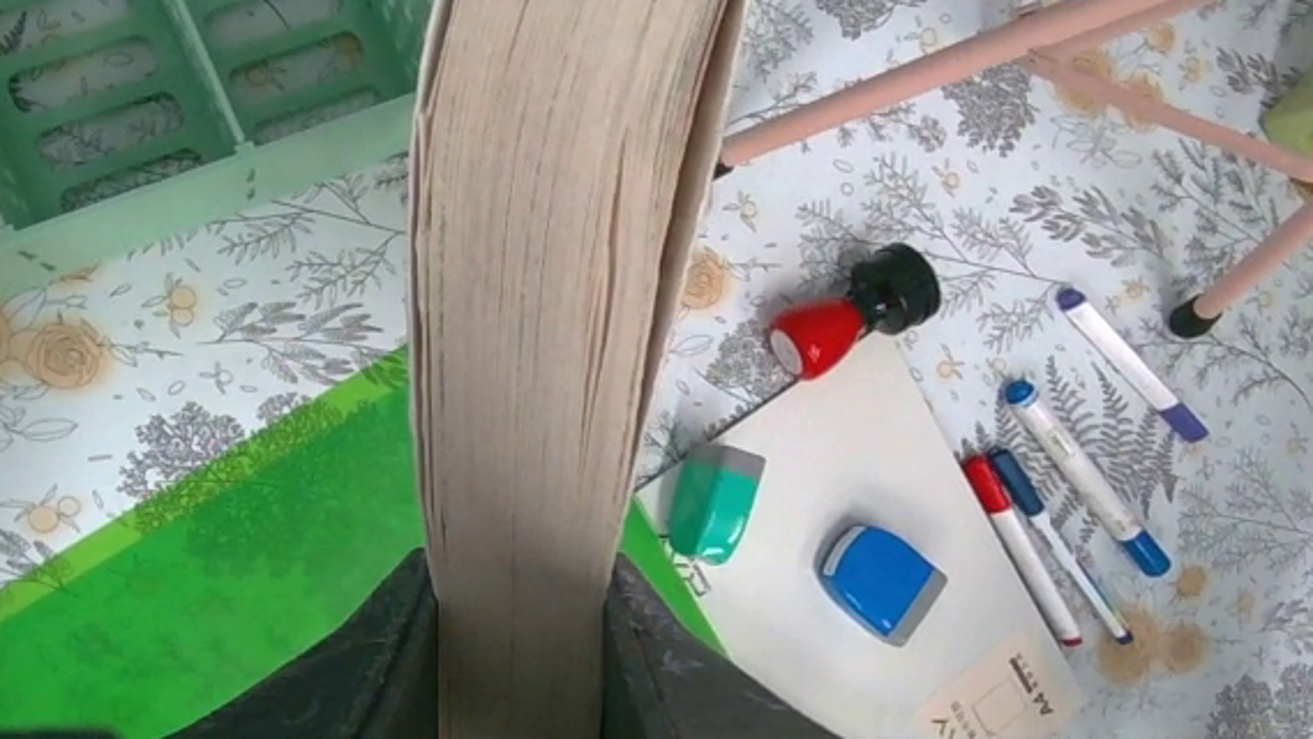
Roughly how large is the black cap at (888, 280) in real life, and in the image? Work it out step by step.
True size ≈ 4.0 cm
Edge pixels: (871, 254), (918, 325)
Apparent size = √((918 − 871)² + (325 − 254)²) = 85 px
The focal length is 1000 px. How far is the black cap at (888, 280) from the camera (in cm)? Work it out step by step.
Distance from the camera = focal length × true size / apparent size = 1000 × 4.0 / 85 = 47.1 cm
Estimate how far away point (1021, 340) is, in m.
0.526
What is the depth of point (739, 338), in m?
0.482
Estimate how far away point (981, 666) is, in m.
0.516
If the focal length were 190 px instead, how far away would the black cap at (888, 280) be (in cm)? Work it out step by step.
Distance from the camera = focal length × true size / apparent size = 190 × 4.0 / 85 = 8.9 cm
